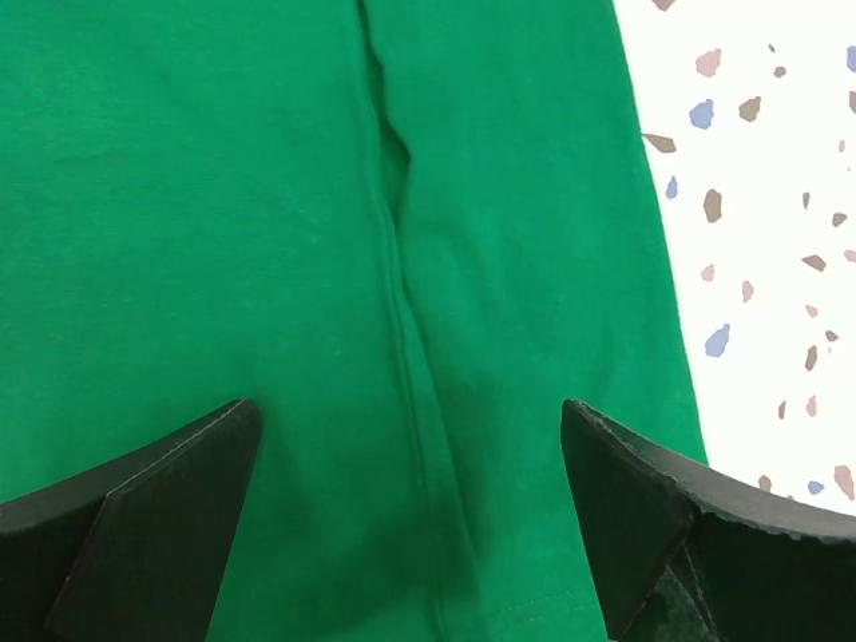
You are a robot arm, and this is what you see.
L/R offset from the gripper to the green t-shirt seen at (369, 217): Left by 13mm.
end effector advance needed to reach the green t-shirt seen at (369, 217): 58mm.
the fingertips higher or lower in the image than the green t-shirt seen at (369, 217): Lower.
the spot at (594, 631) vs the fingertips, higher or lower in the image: Lower.
